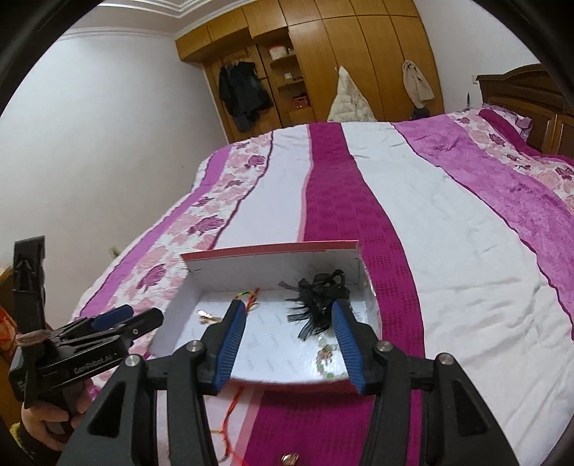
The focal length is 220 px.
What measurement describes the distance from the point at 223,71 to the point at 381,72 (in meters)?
2.098

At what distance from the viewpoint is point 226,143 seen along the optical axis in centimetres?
293.1

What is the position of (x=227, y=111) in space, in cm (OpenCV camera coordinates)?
(-87.2, -200.9, 268.4)

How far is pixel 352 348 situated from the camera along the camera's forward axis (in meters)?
0.081

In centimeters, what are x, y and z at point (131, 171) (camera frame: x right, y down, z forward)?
(-135.4, -67.4, 146.8)

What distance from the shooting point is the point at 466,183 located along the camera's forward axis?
438mm

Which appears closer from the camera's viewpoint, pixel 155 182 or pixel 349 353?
pixel 349 353

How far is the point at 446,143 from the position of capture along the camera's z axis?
725mm

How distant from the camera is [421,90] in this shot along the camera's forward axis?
1574 mm

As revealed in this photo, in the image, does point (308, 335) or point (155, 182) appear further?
point (155, 182)

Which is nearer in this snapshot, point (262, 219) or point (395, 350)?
point (395, 350)

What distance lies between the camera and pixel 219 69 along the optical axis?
228.2 cm

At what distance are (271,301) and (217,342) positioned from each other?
0.242m

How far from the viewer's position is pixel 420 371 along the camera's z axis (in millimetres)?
62

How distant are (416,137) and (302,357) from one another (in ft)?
3.405

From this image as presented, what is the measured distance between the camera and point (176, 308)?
301 millimetres

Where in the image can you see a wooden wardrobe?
(323, 53)

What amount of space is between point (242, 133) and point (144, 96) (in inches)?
63.95
